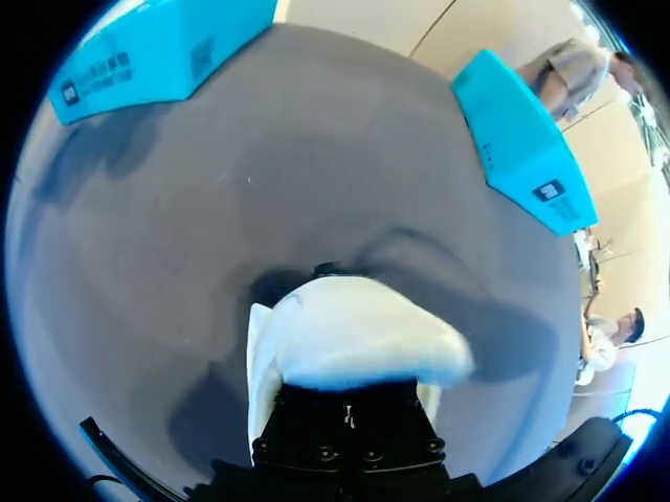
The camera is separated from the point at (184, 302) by 11.9 centimeters.
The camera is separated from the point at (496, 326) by 21.2 centimeters.
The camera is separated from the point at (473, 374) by 18.6 centimeters.
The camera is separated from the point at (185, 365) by 10.8 centimeters.
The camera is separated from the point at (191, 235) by 13.1 centimeters.
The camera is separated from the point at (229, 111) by 16.1 centimeters.
